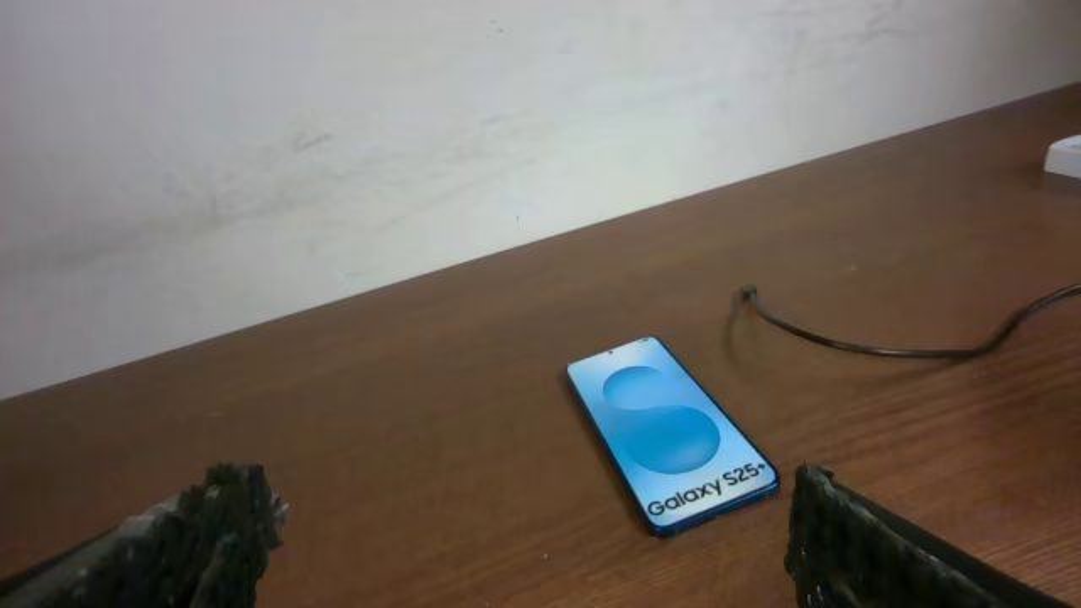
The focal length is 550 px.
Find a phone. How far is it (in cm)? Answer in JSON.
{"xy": [696, 470], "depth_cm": 30.1}
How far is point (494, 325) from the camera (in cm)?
49.3
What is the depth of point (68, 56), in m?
0.46
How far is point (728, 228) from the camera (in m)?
0.57
